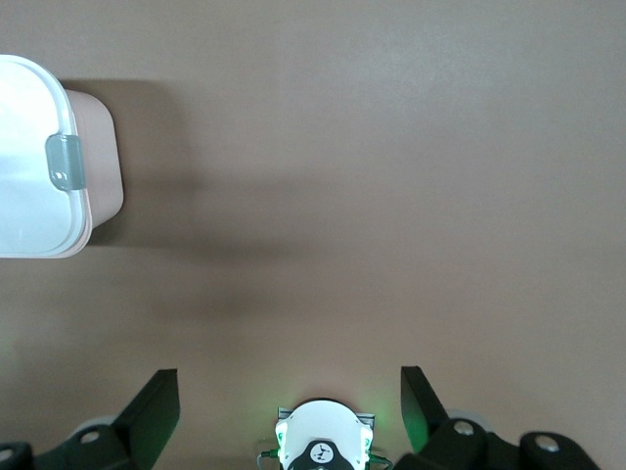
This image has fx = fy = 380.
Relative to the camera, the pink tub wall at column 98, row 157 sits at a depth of 0.52 meters.
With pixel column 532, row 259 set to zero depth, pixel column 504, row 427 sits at 0.10 meters.
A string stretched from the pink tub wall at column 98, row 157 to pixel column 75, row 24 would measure 0.21 meters.
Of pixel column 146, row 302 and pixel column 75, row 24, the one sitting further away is pixel column 146, row 302.
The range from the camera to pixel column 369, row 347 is 0.68 meters.
